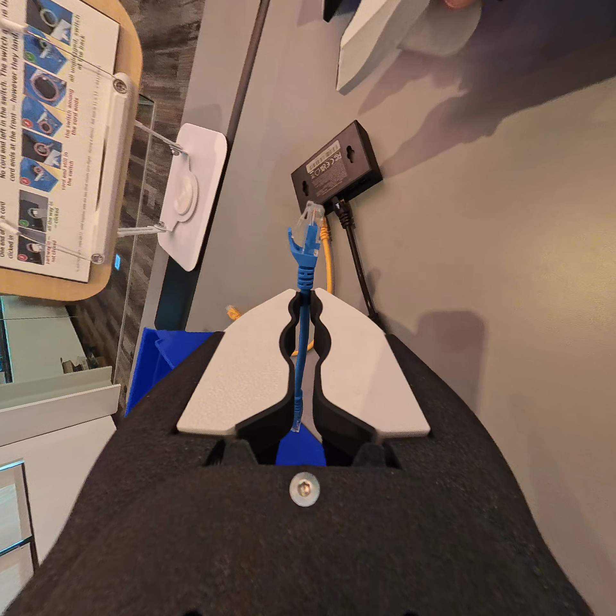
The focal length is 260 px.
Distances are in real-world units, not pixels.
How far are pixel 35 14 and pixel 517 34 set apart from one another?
0.41 metres

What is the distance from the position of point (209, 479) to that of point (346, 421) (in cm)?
3.4

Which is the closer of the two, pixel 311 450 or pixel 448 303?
pixel 448 303

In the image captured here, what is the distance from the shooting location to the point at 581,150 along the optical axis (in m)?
0.16

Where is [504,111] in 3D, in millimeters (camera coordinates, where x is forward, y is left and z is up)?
(186, -142, 141)

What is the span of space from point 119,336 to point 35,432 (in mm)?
1101

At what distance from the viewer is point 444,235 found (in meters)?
0.21

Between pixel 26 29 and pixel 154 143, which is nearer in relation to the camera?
pixel 26 29

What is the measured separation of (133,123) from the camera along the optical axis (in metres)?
0.30

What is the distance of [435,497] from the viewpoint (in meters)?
0.05

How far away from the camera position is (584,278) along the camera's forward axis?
16.3 cm

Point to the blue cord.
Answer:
(306,263)

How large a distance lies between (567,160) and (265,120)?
0.32 metres

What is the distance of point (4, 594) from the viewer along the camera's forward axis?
1.70 m

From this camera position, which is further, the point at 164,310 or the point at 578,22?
the point at 164,310

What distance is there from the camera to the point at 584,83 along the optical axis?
16.2 centimetres

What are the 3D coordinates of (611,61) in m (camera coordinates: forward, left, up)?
(0.155, -0.181, 0.147)

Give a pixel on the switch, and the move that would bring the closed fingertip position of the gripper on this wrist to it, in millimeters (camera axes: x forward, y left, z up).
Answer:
(335,166), offset (101, -27, 126)

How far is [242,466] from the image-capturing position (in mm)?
56
